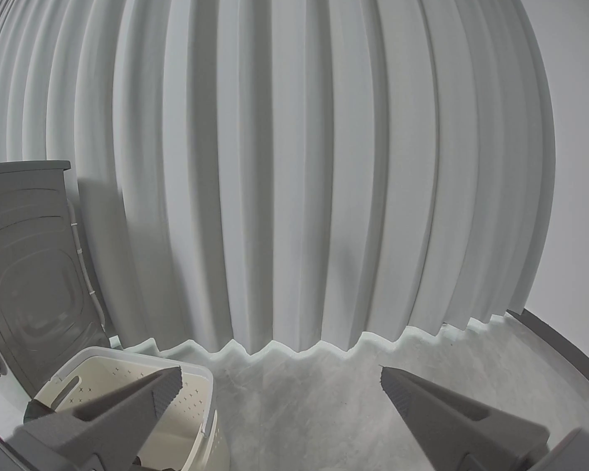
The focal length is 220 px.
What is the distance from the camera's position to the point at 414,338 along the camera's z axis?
0.914 meters

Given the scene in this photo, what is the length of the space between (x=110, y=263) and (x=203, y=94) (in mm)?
712

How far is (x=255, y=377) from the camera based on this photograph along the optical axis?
700mm

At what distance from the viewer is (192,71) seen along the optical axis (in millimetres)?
557

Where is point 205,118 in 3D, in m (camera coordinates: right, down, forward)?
(-0.278, -0.386, 0.628)

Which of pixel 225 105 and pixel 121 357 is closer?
pixel 121 357

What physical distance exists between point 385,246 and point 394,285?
6.62 inches

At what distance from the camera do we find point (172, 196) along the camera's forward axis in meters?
0.696

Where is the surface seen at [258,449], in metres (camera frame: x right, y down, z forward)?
(-0.091, 0.597, 0.425)

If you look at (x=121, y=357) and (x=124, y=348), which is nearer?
(x=121, y=357)

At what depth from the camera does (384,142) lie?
27.72 inches

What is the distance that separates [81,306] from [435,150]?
1315 millimetres

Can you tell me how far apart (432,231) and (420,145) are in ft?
1.135

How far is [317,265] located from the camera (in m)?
0.763

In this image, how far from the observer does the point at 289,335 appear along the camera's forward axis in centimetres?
81.9

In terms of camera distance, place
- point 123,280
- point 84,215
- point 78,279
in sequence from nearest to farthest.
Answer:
1. point 78,279
2. point 84,215
3. point 123,280

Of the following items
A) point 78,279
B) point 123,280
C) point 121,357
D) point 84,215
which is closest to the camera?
point 121,357

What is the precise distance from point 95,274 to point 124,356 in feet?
1.686

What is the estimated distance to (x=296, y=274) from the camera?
0.753 metres

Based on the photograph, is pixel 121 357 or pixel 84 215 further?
pixel 84 215

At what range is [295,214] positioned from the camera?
71.1 centimetres

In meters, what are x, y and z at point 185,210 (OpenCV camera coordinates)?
(-0.359, -0.088, 0.667)

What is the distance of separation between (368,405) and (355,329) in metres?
0.305
